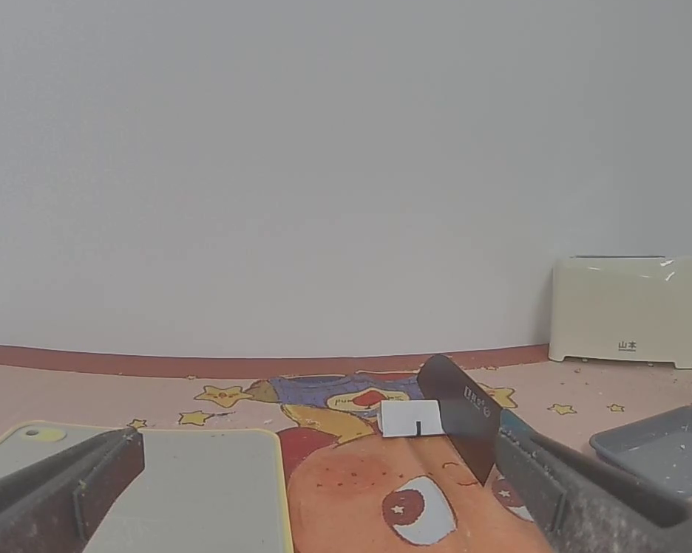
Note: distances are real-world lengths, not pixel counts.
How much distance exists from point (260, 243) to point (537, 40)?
63.7cm

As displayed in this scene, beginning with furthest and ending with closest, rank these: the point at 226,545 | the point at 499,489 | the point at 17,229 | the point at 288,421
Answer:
1. the point at 17,229
2. the point at 288,421
3. the point at 499,489
4. the point at 226,545

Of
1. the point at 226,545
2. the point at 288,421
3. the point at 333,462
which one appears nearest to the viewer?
the point at 226,545

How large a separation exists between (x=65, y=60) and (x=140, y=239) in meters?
0.36

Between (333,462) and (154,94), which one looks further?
(154,94)

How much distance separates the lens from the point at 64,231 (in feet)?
1.77

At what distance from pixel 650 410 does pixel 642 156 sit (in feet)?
1.86

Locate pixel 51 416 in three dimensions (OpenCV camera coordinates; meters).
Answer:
(-0.303, 0.152, 0.323)

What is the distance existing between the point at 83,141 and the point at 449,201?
2.042ft

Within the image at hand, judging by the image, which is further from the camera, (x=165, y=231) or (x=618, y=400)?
(x=165, y=231)

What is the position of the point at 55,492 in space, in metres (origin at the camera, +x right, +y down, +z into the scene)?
(-0.056, 0.044, 0.058)

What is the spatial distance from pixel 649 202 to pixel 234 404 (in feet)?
2.75

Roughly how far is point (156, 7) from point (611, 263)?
83.6cm

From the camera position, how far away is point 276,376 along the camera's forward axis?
51.7cm

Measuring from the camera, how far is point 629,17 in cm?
62.2

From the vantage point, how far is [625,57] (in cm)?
64.2

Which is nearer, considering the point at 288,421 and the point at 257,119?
the point at 288,421

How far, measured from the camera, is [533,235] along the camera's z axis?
2.115 feet

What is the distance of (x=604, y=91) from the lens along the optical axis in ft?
2.12

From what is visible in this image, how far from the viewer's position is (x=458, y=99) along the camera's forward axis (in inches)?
24.17

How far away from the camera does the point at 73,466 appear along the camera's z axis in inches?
2.69

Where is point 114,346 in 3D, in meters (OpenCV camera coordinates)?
(-0.378, 0.121, 0.565)

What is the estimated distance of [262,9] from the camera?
54.9 centimetres
